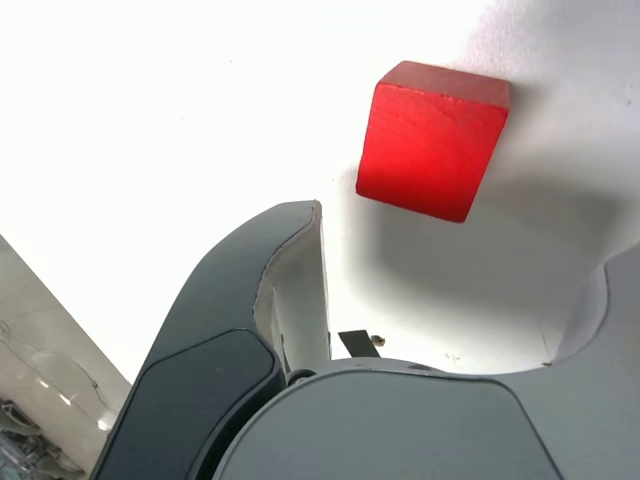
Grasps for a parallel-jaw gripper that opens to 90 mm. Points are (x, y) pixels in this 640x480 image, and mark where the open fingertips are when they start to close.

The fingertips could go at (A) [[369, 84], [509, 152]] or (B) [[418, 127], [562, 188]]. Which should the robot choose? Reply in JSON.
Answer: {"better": "A", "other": "finger_hits_object"}

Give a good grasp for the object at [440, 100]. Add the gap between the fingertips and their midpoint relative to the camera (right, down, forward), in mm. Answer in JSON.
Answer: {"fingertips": [[355, 110], [519, 149]], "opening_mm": 63, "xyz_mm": [44, -42, 147]}

